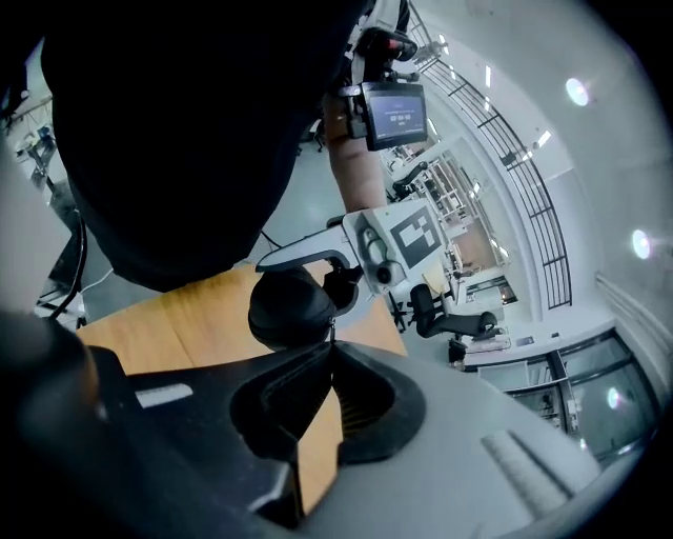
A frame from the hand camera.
Can you measure the surface at x=455, y=175 to the surface at x=289, y=224? Round it. around 4.5 m
Quick one: how much further out is the surface at x=446, y=205 than the surface at x=289, y=224? Round it. around 2.0 m
Is it the surface at x=414, y=133 or the surface at x=217, y=328 that's closer to the camera? the surface at x=414, y=133
i need the depth for the surface at x=455, y=175
Round it. around 3.3 m
